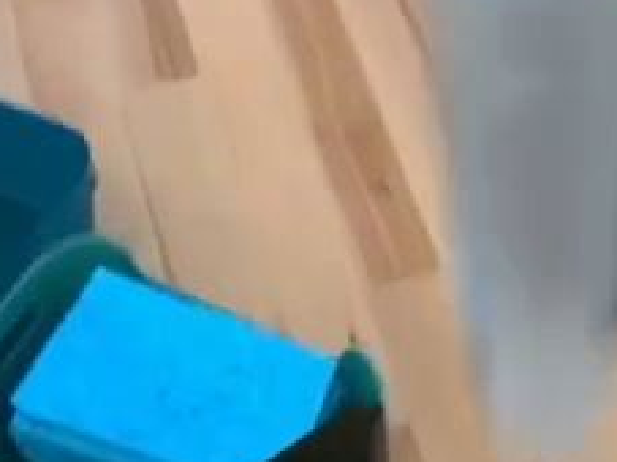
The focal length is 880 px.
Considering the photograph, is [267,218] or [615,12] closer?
[615,12]

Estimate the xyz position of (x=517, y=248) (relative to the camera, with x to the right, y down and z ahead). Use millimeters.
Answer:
(27, 2, 110)

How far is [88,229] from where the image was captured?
1.378 ft

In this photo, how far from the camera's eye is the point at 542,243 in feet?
0.353

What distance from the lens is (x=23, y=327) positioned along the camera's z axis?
38.3 centimetres

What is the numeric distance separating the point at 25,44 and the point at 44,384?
0.246 m

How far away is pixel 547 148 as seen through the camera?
0.091 m

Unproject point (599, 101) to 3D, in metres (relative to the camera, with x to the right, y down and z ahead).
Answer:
(0.029, -0.013, 0.085)

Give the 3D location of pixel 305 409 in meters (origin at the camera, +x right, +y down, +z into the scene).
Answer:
(0.000, 0.069, 0.344)

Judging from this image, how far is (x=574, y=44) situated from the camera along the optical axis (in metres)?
0.079

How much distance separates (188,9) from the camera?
54.7 cm

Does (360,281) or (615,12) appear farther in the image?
(360,281)

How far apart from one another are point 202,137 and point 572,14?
16.93 inches

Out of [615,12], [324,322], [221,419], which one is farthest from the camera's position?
[324,322]

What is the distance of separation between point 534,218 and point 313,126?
40.5 cm

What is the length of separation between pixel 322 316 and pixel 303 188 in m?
0.076

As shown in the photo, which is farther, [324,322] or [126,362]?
[324,322]

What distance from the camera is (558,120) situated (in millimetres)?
87

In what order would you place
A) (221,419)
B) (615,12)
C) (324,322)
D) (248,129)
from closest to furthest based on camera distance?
(615,12), (221,419), (324,322), (248,129)

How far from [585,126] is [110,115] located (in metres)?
0.439

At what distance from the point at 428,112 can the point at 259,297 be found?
15.2 cm

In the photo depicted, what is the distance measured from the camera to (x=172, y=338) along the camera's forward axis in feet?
1.176

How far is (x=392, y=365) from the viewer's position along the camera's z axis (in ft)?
1.406
